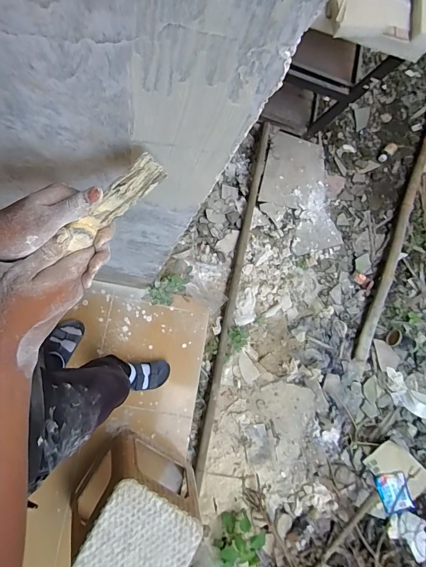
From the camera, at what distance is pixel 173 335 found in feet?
4.442

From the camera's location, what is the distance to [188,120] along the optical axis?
246mm

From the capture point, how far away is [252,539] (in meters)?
1.308

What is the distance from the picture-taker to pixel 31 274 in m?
0.278

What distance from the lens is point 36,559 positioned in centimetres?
116.0

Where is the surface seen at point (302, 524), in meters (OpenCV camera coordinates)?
(0.295, 0.854, 1.362)

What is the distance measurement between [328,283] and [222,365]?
1.972 ft

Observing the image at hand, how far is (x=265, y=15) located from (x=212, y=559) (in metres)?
1.565

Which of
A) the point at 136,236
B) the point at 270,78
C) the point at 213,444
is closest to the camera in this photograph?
the point at 270,78

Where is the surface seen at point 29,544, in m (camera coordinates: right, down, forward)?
(-0.637, 0.886, 1.159)

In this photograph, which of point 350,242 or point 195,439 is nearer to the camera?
point 195,439

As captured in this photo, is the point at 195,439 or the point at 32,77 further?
the point at 195,439

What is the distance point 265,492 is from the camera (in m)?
1.378

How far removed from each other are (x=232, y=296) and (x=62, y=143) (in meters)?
1.207

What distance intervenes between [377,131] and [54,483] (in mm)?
2057

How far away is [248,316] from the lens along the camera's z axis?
1.491m

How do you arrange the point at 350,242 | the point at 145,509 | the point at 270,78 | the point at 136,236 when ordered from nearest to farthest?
the point at 270,78
the point at 136,236
the point at 145,509
the point at 350,242

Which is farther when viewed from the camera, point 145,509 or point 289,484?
point 289,484

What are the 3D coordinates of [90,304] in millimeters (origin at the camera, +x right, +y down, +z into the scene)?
(-481, 77, 1276)

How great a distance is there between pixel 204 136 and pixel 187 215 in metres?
0.187

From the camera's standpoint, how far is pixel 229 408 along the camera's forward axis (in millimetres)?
1417

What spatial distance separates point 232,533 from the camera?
1.319 m

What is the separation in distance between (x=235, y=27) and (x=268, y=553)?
63.45 inches
